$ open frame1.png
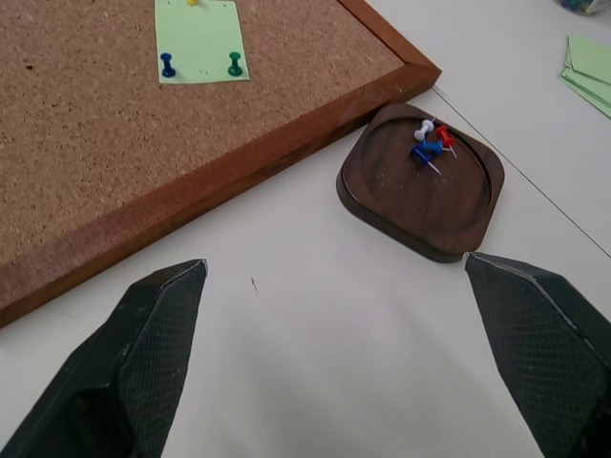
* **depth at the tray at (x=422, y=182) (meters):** 0.215
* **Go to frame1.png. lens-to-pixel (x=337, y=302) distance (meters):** 0.186
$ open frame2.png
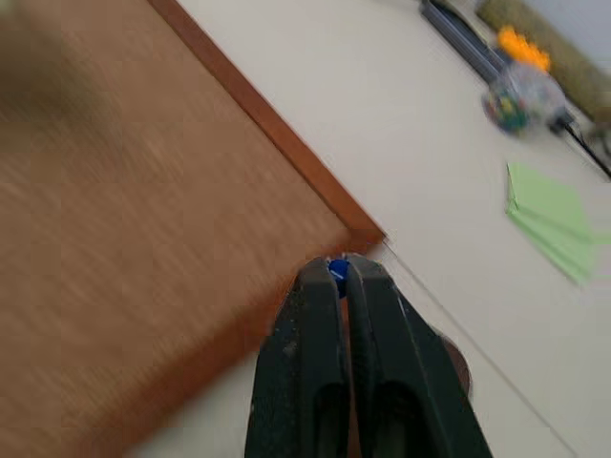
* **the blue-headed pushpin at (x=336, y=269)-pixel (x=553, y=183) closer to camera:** blue-headed pushpin at (x=336, y=269)
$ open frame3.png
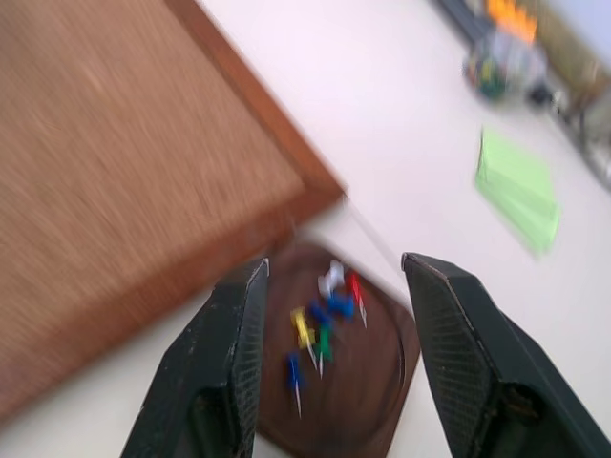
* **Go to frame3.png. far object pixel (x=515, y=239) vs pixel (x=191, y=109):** pixel (x=515, y=239)
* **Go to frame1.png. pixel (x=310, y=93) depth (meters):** 0.230
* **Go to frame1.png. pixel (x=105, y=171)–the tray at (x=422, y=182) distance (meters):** 0.168
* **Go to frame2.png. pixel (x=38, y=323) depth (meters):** 0.136
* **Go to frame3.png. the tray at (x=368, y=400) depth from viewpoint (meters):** 0.168
